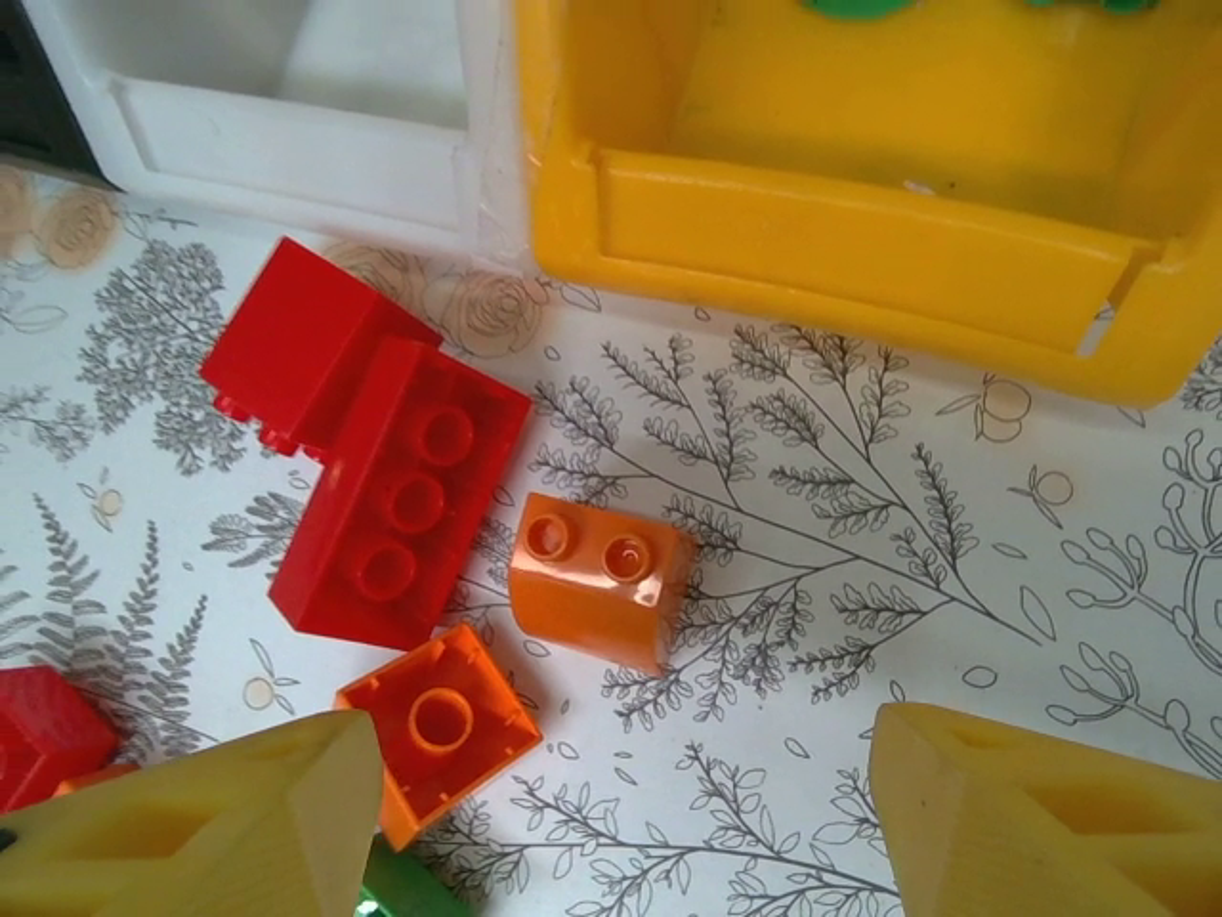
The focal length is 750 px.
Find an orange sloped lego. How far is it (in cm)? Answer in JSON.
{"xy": [596, 575], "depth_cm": 14.2}
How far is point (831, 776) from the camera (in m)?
0.153
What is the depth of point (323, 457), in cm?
17.4
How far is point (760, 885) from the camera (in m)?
0.153
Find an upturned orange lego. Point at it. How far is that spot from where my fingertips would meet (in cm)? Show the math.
Where the fingertips would meet: at (626, 742), depth ≈ 9.3 cm
Upturned orange lego: at (443, 726), depth ≈ 15.7 cm
Forward = object depth - fingertip depth = 15.7 - 9.3 = 6.4 cm
Right of the fingertips ≈ -3.8 cm
Down from the fingertips ≈ 2.1 cm
Straight-line distance = sqrt(forward^2 + right^2 + down^2) = sqrt(6.4^2 + (-3.8)^2 + 2.1^2) = 7.7 cm
